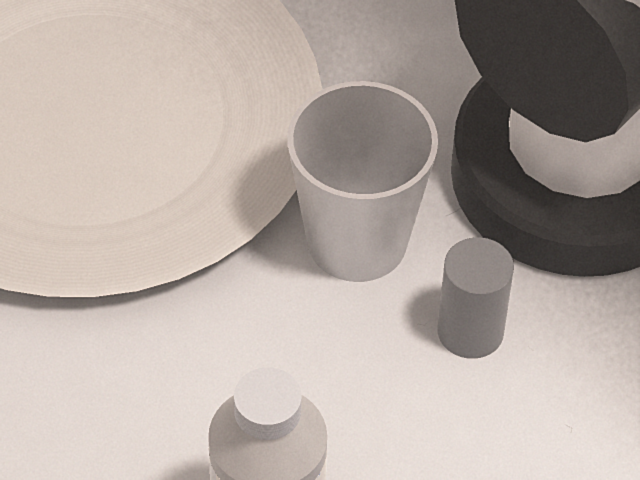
depth of the bottle near (267, 431) (m):
0.992
the surface at (463, 289) ↔ the bottle near (267, 431) distance (m):
0.154
est. distance the surface at (275, 422) to the cup near (360, 159) (m):
0.226
the cup near (360, 159) distance to camera (m):
1.174
the surface at (180, 361) depth estimate (m):
1.140
distance from the surface at (570, 222) to the cylinder near (474, 297) (m):
0.083
